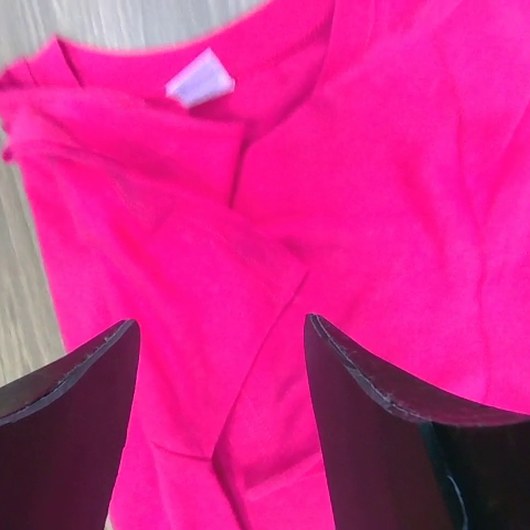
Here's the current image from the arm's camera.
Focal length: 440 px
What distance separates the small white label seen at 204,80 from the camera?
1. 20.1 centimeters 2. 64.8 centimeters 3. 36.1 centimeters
1
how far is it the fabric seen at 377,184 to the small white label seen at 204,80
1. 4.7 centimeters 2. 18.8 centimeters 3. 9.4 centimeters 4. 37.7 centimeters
3
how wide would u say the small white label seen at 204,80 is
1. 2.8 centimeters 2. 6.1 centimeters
1
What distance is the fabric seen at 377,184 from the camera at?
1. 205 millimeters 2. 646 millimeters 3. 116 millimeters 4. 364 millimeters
1
